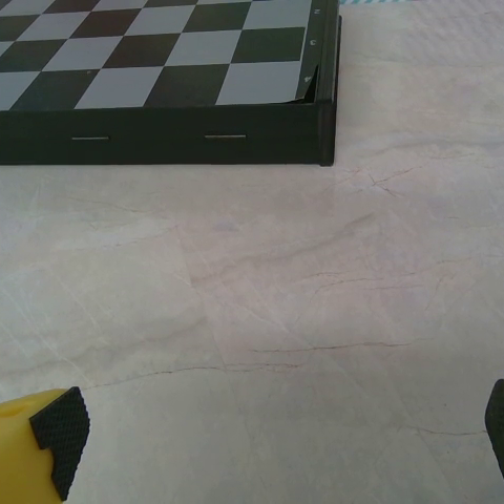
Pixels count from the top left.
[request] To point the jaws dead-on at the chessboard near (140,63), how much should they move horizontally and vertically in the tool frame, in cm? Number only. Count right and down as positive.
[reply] [-8.6, -6.6]
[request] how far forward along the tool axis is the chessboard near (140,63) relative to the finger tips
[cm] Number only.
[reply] 19.9
